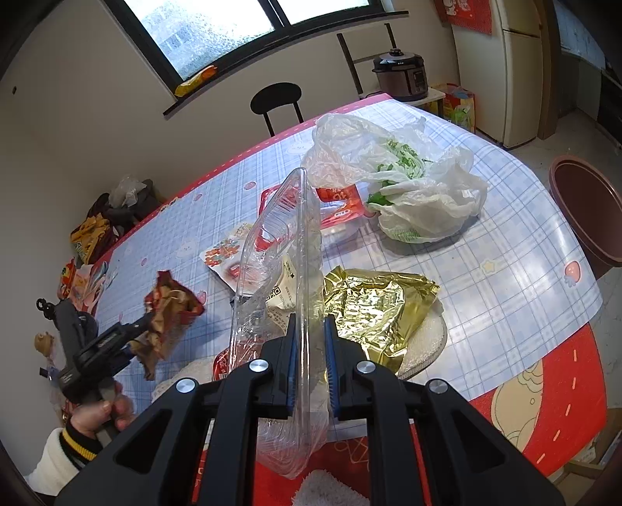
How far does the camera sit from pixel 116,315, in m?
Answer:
0.471 metres.
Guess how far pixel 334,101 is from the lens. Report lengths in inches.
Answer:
48.8 inches.
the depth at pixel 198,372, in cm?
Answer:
29.3 centimetres.
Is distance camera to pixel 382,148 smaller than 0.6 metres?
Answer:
Yes.
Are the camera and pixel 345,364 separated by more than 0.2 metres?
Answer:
No.
